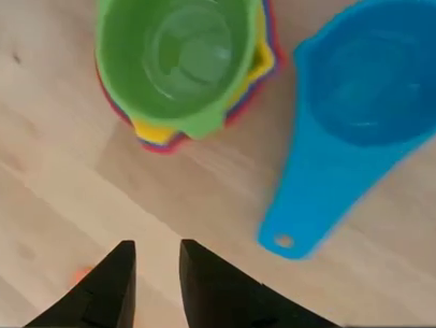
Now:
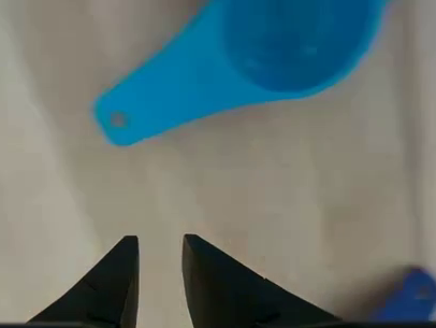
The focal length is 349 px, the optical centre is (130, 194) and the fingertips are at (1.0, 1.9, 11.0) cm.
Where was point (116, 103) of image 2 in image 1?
[276, 226]
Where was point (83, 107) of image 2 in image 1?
[247, 242]
